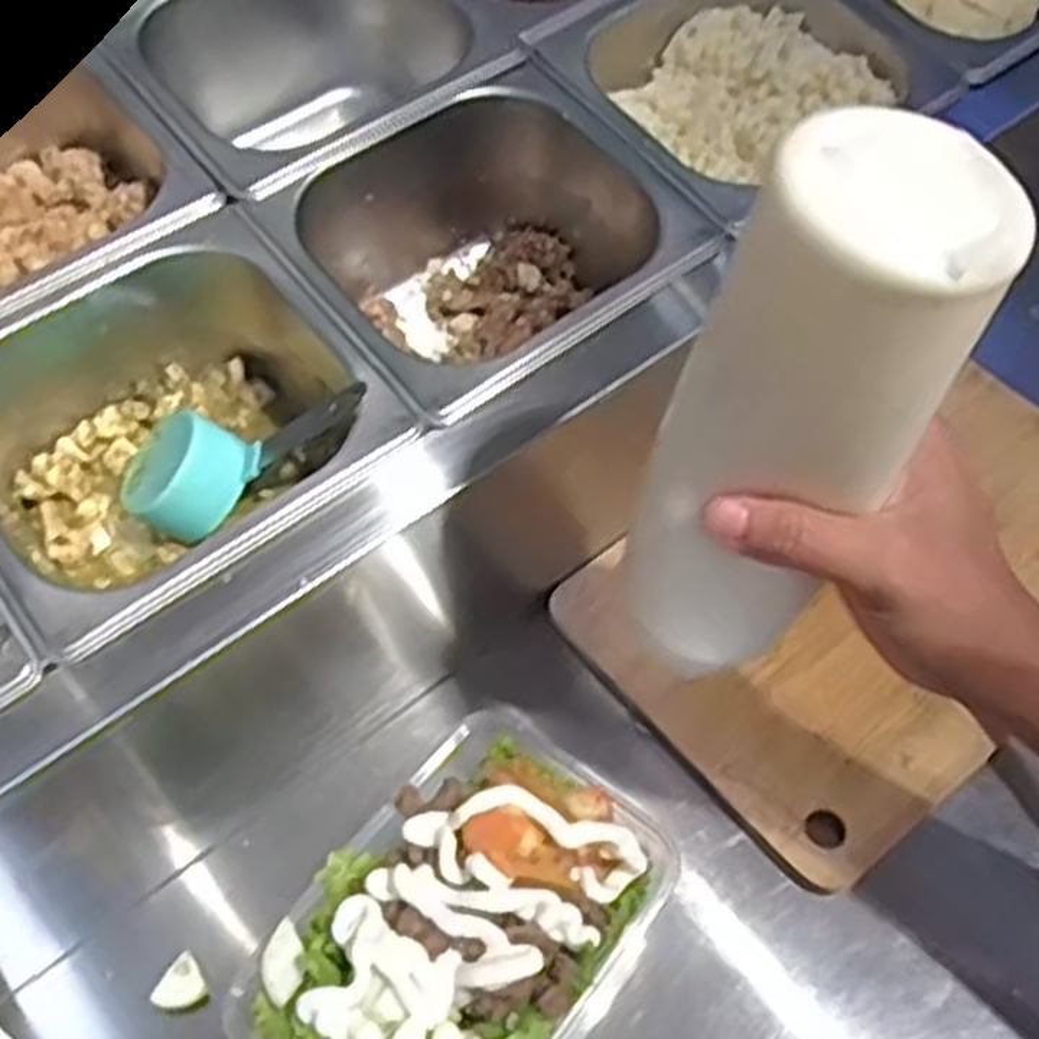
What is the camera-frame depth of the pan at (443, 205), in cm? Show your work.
Opposite edges: (342, 324), (624, 140)
True span across the view ≈ 16.9 cm
Span in pixels = √((624 − 342)² + (324 − 140)²) = 337 px
Focal length ≈ 1110 px
Depth = focal length × true span ÷ span in pixels = 1110 × 16.9 ÷ 337 = 55.7 cm
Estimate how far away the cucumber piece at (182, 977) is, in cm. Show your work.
Opposite edges: (197, 960), (156, 1007)
True span across the view ≈ 2.7 cm
Span in pixels = √((197 − 156)² + (1007 − 960)²) = 62 px
Depth = focal length × true span ÷ span in pixels = 1110 × 2.7 ÷ 62 = 48.3 cm
